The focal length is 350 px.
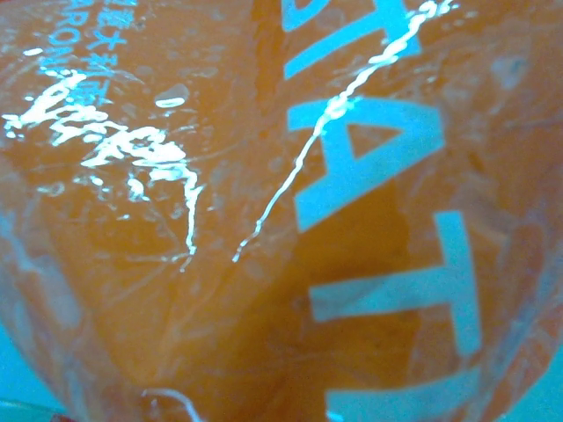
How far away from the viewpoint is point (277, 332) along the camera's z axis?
73 mm

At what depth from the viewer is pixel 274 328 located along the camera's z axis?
0.240 ft

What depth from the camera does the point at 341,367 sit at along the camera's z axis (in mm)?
71
